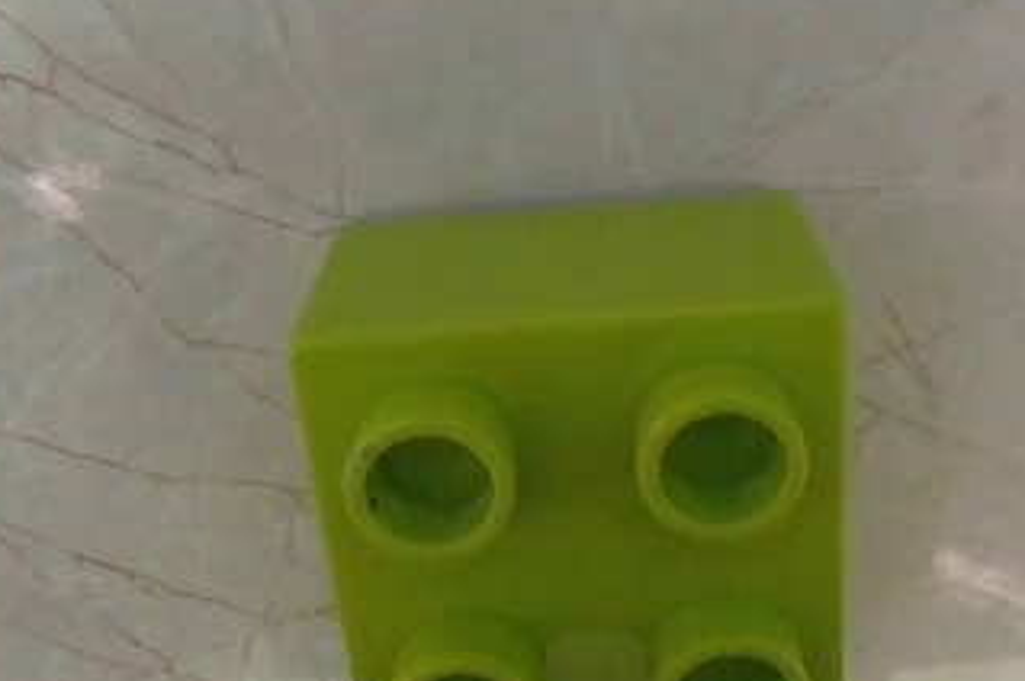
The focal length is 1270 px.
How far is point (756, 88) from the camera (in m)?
0.09
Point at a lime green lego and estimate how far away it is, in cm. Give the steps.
Position in the image: (576, 406)
Edge pixels: (348, 640), (840, 640)
Size in the image = 840 - 348 = 492 px
True size ≈ 3.1 cm
Distance = focal length * true size / size in the image = 1270 * 3.1 / 492 = 8.0 cm
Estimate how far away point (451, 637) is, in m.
0.08
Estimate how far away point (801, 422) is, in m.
0.07
